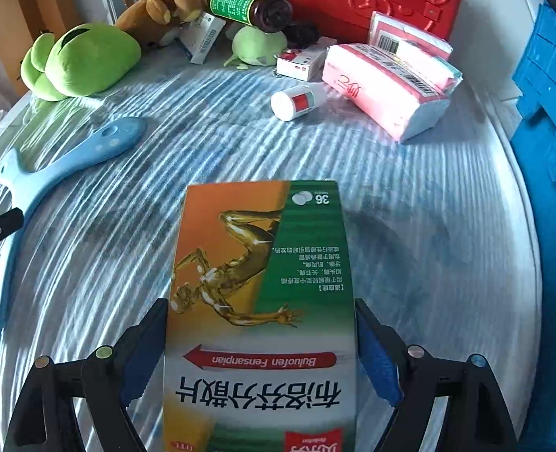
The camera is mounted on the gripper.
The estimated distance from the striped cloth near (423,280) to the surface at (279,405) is 5.6 in.
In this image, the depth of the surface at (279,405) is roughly 3.0 in.
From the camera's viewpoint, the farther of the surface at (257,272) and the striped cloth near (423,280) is the striped cloth near (423,280).
